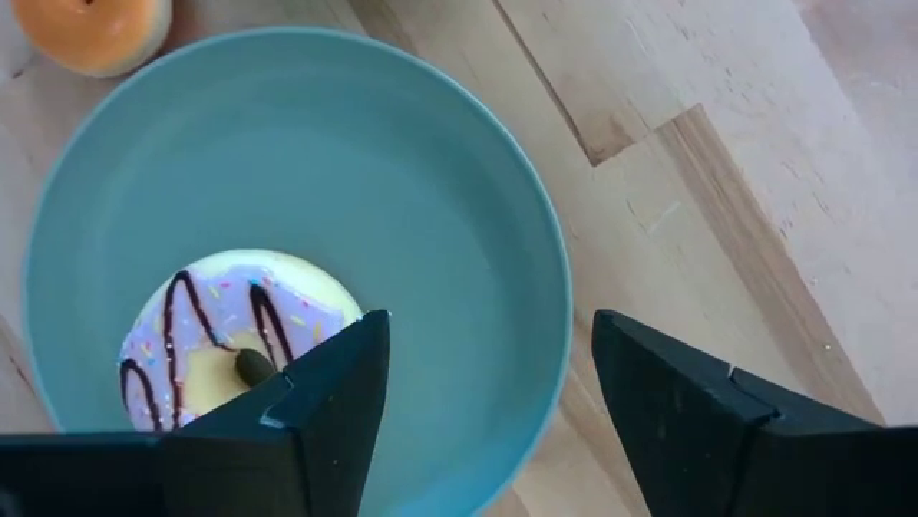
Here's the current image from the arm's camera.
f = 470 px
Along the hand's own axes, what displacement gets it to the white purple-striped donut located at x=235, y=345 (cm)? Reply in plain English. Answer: 8 cm left, 2 cm down and 3 cm forward in the hand's frame.
